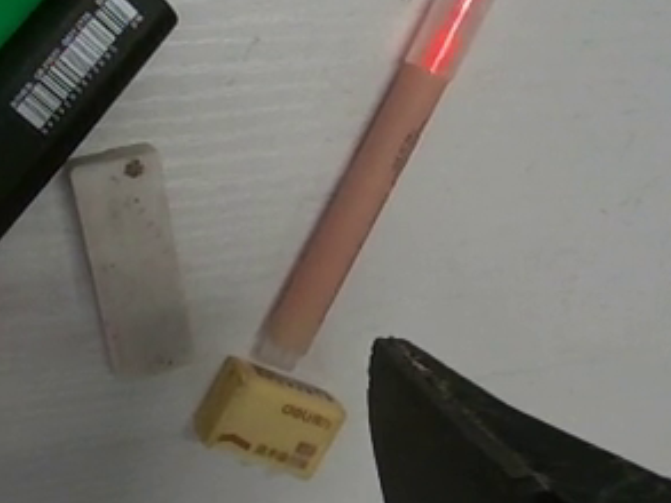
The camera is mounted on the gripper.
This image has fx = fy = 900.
nearest pick (the spot at pixel (509, 421), the spot at pixel (669, 8))	the spot at pixel (509, 421)
the spot at pixel (644, 257) z distance from camera	11 inches
depth at the spot at pixel (243, 149)	8 inches
the spot at pixel (179, 227) distance from lens	8 inches
depth at the spot at pixel (305, 209)	9 inches
the spot at pixel (385, 120) camera range	9 inches
